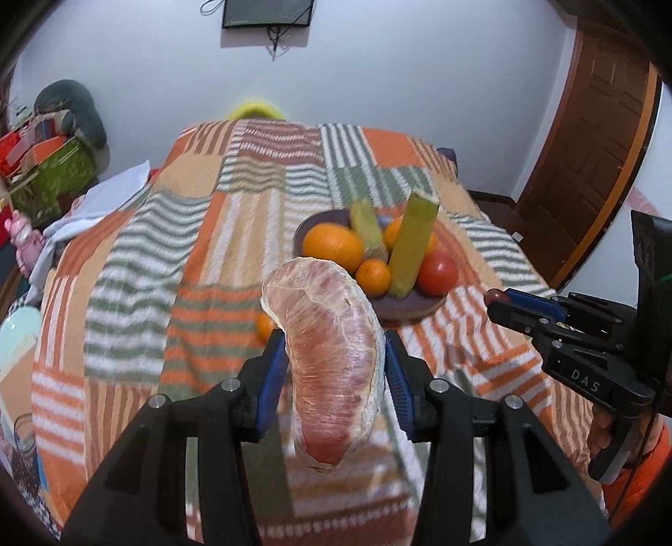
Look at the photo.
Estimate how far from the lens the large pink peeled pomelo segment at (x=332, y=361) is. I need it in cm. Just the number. 10.1
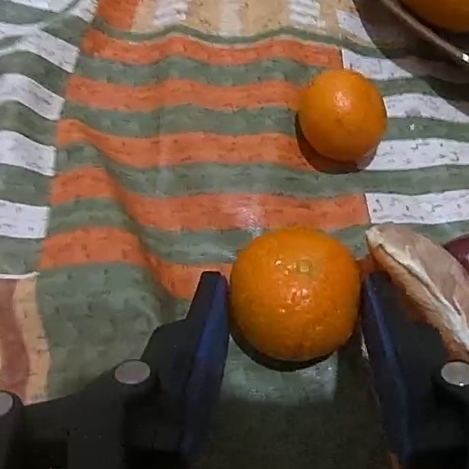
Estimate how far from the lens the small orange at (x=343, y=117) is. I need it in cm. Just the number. 16.1
